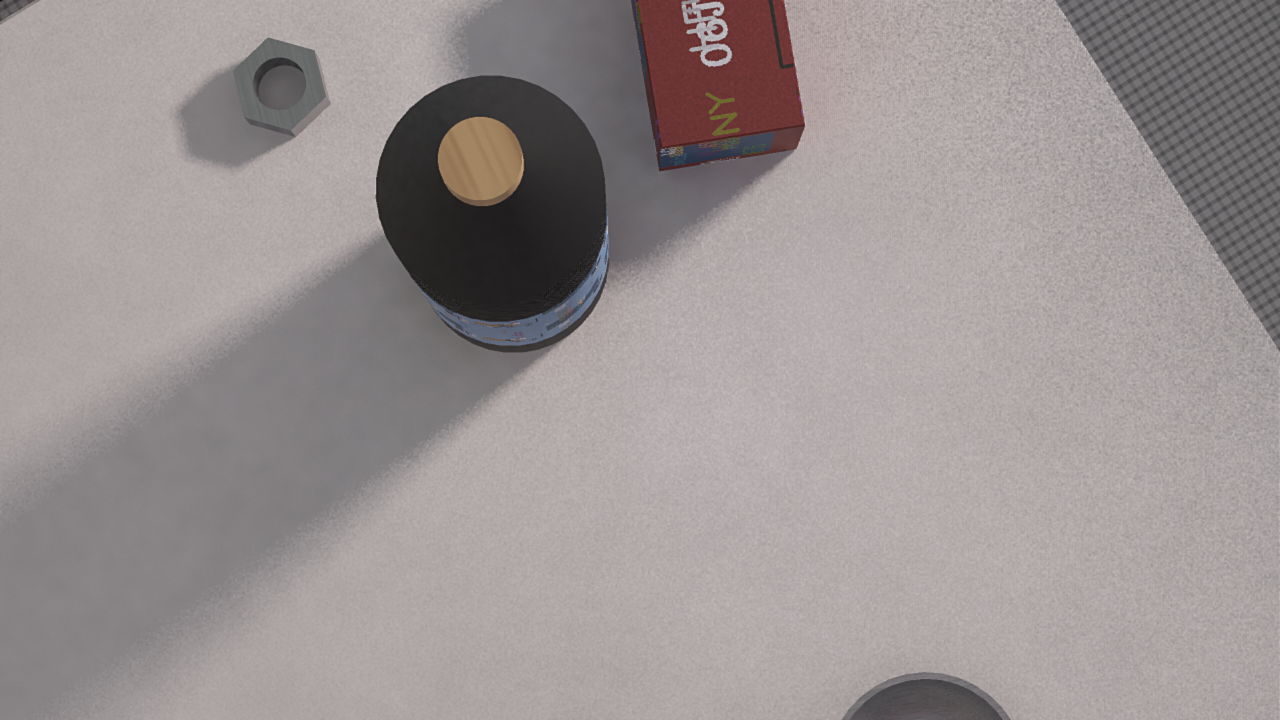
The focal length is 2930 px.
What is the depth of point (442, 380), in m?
1.350
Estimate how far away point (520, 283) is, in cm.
111.1
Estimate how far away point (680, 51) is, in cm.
129.2
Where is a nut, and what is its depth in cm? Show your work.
Location: (272, 59)
Edges: (269, 38), (293, 136)
Apparent span = sqrt((293 - 269)^2 + (136 - 38)^2) = 101 px
Actual span: about 4.7 cm
Depth = focal length * actual span / apparent span = 2930 * 4.7 / 101 = 136.3 cm
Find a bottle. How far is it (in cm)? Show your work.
Location: (497, 211)
Edges: (380, 221), (606, 207)
Apparent span = sqrt((606 - 380)^2 + (221 - 207)^2) = 226 px
Actual span: about 8.6 cm
Depth = focal length * actual span / apparent span = 2930 * 8.6 / 226 = 111.5 cm
